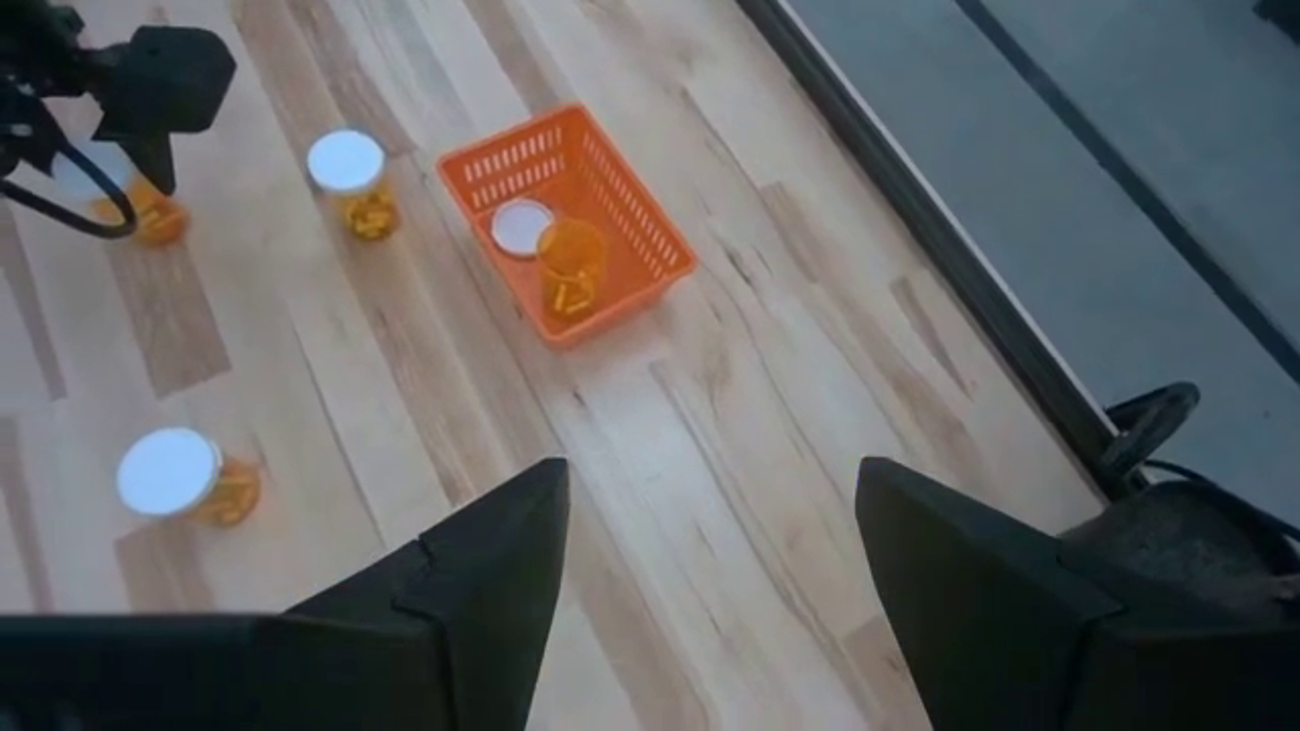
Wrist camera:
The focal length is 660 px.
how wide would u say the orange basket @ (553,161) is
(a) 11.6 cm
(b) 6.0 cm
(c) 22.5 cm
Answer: (a) 11.6 cm
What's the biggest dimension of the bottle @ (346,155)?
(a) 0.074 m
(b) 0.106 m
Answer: (a) 0.074 m
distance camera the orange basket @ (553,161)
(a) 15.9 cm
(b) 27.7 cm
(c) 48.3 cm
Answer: (c) 48.3 cm
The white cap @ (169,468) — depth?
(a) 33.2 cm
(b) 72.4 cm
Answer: (a) 33.2 cm
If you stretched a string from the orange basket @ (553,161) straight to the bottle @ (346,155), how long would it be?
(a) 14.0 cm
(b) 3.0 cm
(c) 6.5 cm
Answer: (a) 14.0 cm
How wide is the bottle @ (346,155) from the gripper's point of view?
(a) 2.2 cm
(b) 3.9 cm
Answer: (b) 3.9 cm
